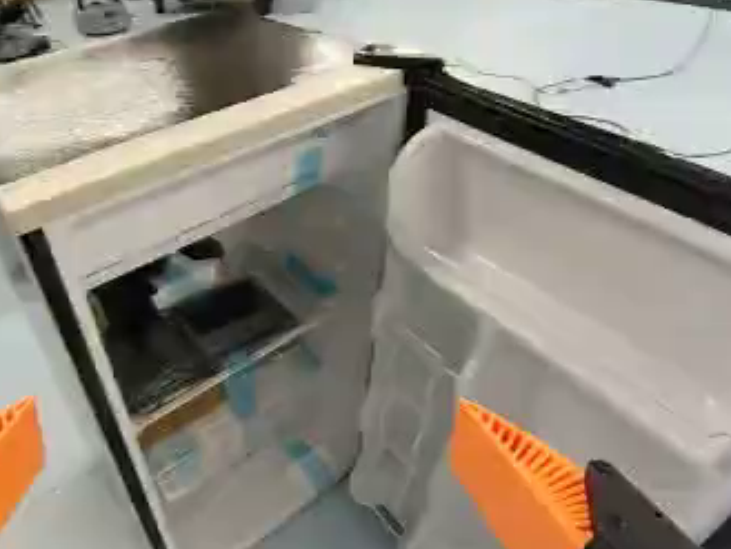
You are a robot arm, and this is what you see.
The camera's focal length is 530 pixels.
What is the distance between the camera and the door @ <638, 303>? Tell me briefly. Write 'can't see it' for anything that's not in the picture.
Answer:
51.7 centimeters or so.
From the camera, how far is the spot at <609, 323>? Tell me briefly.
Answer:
That's 54.3 centimeters.
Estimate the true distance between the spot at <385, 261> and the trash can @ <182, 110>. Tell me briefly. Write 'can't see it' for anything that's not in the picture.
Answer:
can't see it
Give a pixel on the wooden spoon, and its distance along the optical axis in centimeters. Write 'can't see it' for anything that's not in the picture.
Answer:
can't see it
